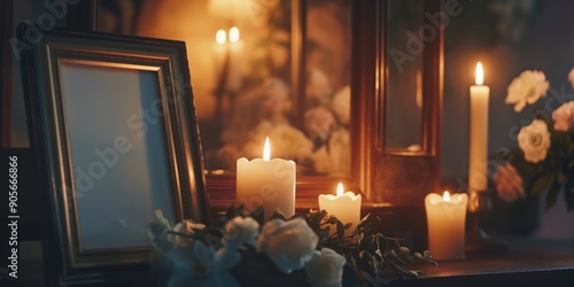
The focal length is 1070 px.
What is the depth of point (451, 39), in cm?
170.6
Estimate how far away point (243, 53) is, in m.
1.484
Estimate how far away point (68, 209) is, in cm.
123.2
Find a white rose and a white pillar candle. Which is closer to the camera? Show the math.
White rose: pixel (287, 243), depth ~ 117.8 cm
White pillar candle: pixel (479, 133), depth ~ 159.7 cm
Comparison: 117.8 < 159.7
Closer to the camera: white rose
